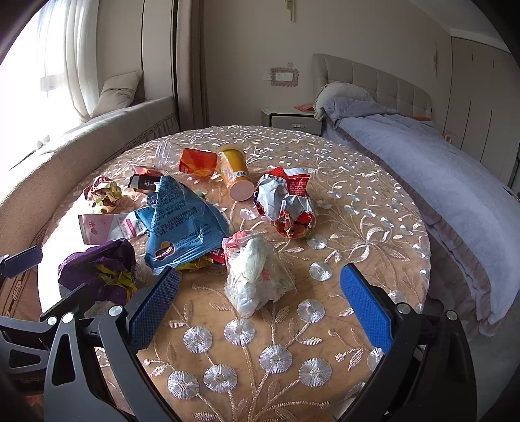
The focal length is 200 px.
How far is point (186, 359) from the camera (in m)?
0.116
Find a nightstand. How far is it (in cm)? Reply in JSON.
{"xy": [280, 117], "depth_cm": 147.2}
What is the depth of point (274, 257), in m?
0.161
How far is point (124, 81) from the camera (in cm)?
98.2
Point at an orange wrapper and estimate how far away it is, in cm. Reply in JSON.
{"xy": [199, 163], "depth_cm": 29.2}
